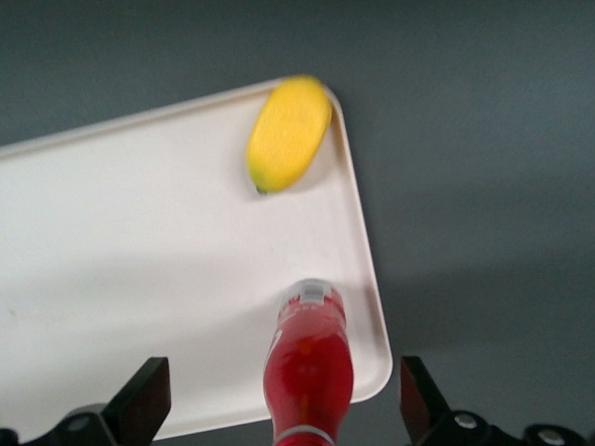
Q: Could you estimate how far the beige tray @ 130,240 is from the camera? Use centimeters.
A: 32.6 cm
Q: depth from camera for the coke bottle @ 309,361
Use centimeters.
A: 19.5 cm
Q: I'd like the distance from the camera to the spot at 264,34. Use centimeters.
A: 29.8 cm
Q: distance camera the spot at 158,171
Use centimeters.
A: 31.7 cm
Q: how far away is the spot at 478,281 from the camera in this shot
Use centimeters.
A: 32.3 cm
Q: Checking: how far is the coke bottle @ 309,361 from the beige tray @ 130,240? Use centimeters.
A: 20.3 cm
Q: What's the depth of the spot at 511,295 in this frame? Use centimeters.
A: 32.4 cm
